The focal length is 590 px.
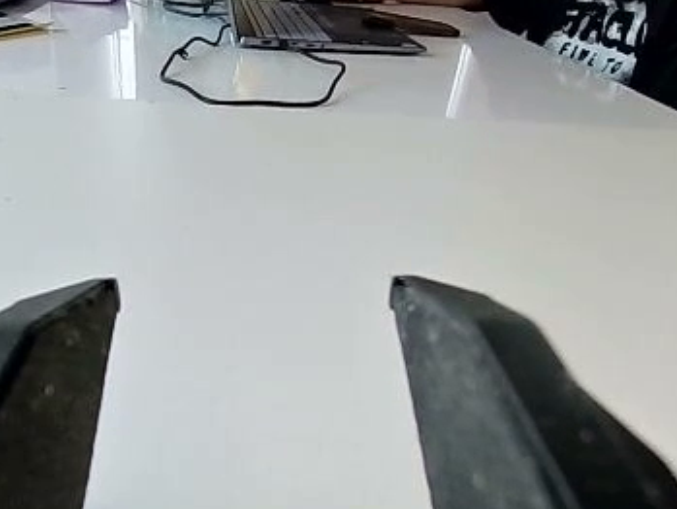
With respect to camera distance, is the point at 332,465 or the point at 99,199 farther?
the point at 99,199

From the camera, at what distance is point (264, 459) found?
186 millimetres

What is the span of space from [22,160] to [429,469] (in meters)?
0.35

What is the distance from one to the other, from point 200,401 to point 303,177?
205 millimetres

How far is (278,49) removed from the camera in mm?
708

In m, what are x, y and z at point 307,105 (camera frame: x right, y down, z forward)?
(-0.028, -0.128, 0.509)

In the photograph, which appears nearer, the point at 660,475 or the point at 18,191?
the point at 660,475

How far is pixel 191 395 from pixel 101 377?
116mm

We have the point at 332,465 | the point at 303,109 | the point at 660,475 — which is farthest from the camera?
the point at 303,109

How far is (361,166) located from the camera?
1.346 ft

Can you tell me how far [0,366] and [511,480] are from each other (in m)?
0.06

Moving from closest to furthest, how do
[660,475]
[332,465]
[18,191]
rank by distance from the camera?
1. [660,475]
2. [332,465]
3. [18,191]

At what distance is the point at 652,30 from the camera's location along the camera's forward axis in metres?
0.81

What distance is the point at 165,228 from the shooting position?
303mm

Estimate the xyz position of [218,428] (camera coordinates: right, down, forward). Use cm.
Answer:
(-4.0, 5.8, 19.4)

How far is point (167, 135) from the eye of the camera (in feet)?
1.36

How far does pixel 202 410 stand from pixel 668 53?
31.87 inches

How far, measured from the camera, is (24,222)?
0.954 feet

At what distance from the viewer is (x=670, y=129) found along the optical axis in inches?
24.13

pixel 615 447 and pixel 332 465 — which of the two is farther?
pixel 332 465

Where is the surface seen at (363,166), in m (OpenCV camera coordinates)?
(0.017, -0.061, 0.411)

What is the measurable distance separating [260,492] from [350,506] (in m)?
0.03

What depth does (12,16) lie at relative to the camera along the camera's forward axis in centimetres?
70.0
